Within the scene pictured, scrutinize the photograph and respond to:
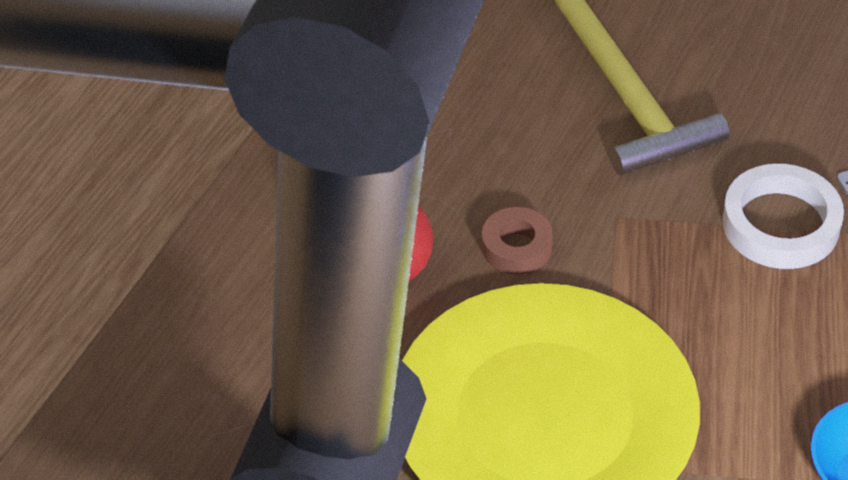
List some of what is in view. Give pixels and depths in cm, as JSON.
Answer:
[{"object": "hammer", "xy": [639, 101], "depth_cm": 167.0}, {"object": "plate", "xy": [550, 390], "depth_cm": 147.8}]

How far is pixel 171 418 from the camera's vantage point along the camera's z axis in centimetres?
147.5

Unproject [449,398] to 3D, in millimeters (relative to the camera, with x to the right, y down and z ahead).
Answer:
(21, 131, 1473)

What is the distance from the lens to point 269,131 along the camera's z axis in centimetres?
92.1

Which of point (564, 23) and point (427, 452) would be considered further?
point (564, 23)

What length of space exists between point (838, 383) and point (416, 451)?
0.359m

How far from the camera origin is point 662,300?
1.543 m

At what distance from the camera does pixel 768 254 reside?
1.554 m

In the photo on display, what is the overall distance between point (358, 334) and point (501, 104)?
0.668 metres

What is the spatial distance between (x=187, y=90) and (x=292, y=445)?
1752mm

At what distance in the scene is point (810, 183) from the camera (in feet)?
5.234

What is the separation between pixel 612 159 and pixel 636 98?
71 mm

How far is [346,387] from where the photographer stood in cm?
111.8

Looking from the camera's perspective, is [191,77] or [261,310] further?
[261,310]

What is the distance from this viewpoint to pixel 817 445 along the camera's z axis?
4.615 ft

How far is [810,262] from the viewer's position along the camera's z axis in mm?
1562

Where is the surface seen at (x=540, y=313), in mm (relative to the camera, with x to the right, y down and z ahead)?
(100, 63, 1522)
